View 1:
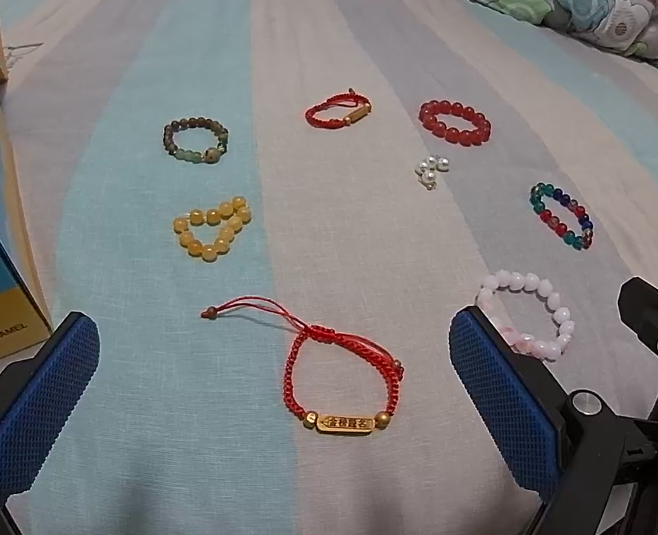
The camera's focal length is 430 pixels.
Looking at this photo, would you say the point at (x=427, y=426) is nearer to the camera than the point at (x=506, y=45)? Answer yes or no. yes
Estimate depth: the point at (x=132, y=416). 20.0 cm
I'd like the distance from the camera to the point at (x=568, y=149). 40.9 cm
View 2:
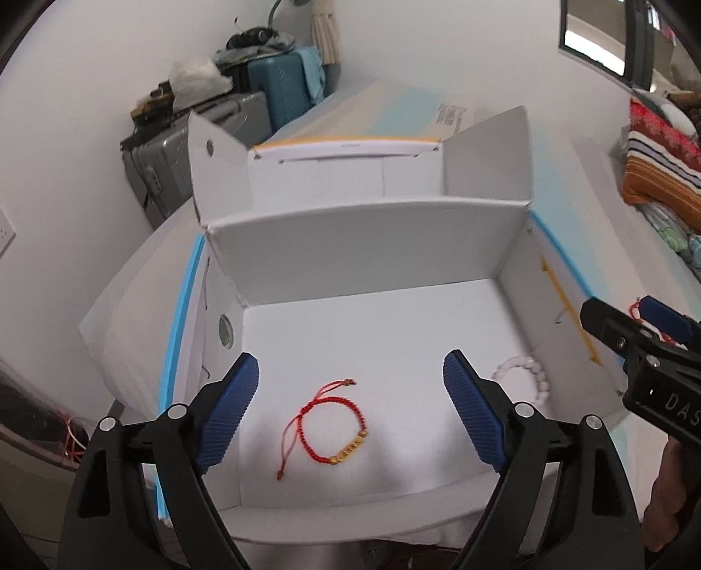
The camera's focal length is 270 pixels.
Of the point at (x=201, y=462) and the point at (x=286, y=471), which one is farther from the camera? the point at (x=286, y=471)
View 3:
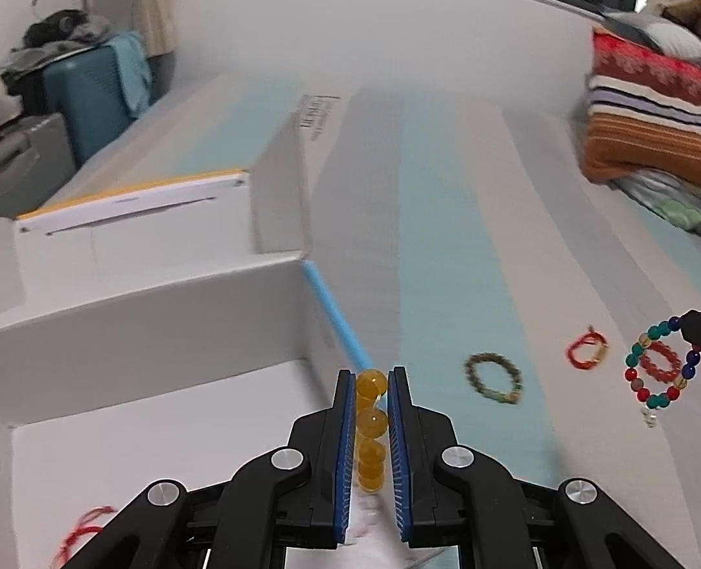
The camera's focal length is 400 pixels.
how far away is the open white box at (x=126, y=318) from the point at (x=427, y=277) 35.5 cm
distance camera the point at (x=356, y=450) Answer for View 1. 20.7 cm
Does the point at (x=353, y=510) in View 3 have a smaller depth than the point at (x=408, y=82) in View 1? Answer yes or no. yes
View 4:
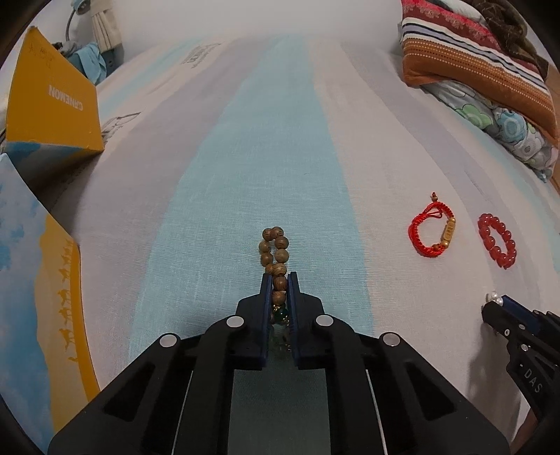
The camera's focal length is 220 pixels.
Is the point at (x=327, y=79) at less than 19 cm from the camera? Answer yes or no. no
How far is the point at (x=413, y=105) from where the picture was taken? 36.9 cm
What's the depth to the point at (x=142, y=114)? 29.1 cm
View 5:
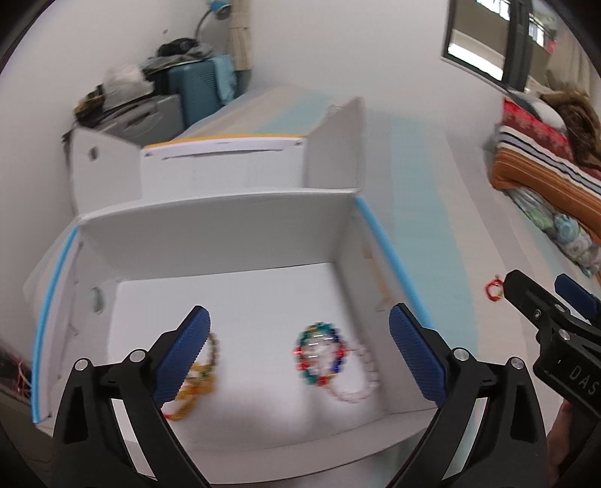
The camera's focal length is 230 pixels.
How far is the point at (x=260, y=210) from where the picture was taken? 23.6 cm
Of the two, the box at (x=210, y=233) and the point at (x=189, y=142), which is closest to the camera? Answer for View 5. the box at (x=210, y=233)
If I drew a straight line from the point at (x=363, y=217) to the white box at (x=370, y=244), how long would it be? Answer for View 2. 3.3 cm
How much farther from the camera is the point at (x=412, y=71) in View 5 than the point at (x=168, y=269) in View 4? 64.7 cm
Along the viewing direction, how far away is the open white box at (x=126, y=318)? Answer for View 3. 27.2 cm
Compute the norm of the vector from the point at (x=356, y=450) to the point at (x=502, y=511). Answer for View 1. 8.9 cm
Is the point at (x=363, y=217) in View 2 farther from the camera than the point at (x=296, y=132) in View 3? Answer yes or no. no
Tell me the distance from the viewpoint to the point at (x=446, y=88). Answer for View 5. 76.5 cm
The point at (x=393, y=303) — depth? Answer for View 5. 19.1 cm
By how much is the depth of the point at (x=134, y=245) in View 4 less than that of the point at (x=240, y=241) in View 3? 37.5 cm
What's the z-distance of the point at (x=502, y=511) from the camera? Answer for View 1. 19.1 cm
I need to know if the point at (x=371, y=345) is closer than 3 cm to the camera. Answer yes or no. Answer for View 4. no
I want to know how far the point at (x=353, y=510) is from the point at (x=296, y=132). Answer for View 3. 30.0 cm
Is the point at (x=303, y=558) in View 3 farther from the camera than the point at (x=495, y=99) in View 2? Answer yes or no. no
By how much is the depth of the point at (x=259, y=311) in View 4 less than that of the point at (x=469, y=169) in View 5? 62.4 cm
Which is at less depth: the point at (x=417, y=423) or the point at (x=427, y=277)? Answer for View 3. the point at (x=417, y=423)
